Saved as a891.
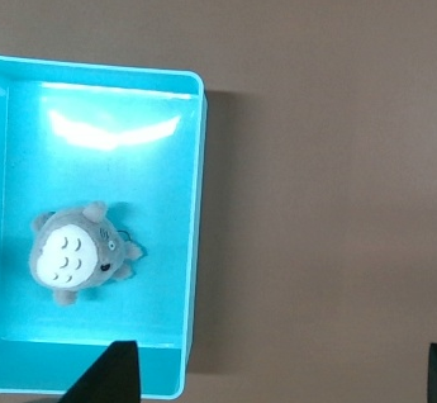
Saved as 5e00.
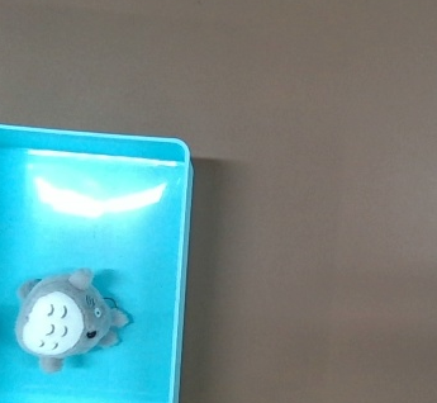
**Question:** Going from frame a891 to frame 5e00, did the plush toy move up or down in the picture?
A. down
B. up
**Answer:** A

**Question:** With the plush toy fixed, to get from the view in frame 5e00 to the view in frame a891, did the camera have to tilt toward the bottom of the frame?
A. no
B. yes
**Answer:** B

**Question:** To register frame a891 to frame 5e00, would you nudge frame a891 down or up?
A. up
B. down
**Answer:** B

